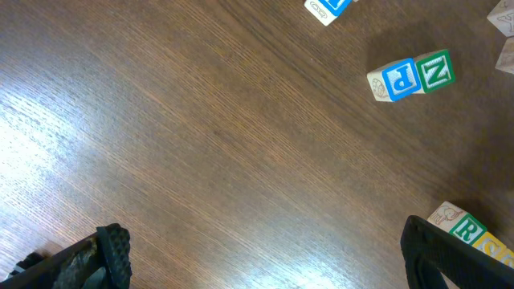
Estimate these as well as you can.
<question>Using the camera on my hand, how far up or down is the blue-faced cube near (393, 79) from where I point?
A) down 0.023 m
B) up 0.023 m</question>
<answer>B</answer>
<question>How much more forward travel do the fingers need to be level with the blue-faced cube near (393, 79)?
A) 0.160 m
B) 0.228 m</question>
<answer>A</answer>
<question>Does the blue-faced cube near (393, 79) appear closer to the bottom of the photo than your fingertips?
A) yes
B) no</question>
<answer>B</answer>
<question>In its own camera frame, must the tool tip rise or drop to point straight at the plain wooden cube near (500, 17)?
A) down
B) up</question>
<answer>B</answer>
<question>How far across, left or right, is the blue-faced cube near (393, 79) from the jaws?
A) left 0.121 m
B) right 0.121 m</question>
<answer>B</answer>
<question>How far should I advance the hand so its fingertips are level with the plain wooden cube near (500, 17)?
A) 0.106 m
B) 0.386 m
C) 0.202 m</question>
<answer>C</answer>
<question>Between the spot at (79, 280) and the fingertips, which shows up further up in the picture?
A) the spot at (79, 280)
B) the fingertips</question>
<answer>B</answer>
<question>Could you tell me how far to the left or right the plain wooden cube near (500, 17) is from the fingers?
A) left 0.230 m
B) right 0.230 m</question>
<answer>B</answer>
